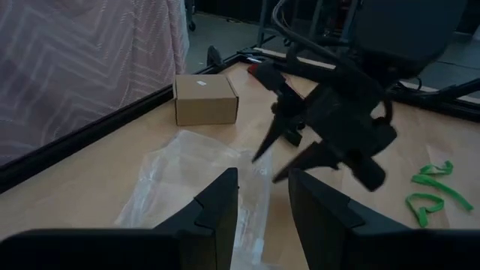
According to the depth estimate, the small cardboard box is 0.391 m from the camera.
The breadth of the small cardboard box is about 0.101 m.
